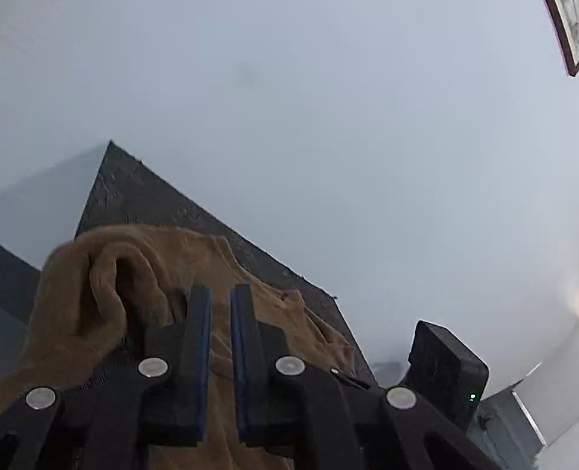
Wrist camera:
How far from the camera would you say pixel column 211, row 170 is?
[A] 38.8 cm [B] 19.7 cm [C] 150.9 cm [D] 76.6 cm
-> D
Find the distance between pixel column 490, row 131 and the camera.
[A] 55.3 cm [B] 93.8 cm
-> B
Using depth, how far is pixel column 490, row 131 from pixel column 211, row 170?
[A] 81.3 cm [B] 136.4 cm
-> A
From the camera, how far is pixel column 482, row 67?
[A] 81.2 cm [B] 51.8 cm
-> A
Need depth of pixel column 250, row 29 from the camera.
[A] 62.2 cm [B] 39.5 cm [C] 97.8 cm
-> A
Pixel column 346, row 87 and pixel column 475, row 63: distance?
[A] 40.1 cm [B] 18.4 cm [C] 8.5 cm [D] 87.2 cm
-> A
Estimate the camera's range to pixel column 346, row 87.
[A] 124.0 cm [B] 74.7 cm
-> B
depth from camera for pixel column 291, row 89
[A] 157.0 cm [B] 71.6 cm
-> B
